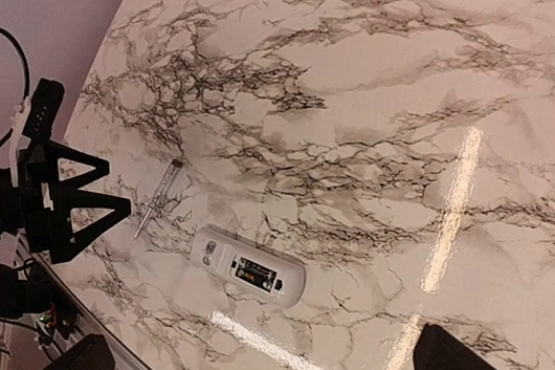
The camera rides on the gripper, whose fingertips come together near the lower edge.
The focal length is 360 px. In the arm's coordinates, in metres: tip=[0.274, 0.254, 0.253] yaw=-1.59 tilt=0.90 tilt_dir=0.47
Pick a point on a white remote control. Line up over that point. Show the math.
White remote control: pixel (268, 276)
Going straight down, the gripper lands at: (398, 298)
Gap right in the image ≈ -0.124 m
Gap up in the image ≈ 0.027 m
Image right, in the arm's axes = (cos(yaw), sin(yaw)) = (cos(-1.59), sin(-1.59)) = (-0.019, -1.000)
Image up, in the arm's axes = (-sin(yaw), cos(yaw)) = (1.000, -0.019)
Move = gap right × image right + gap up × image up = -0.124 × (-0.019, -1.000) + 0.027 × (1.000, -0.019) = (0.029, 0.123) m
Goal = tip + move = (0.274, 0.254) + (0.029, 0.123) = (0.303, 0.377) m
Length of the move = √(0.029² + 0.123²) = 0.126 m
Lined up to begin with (within 0.02 m)? 0.126 ≥ 0.02, so no
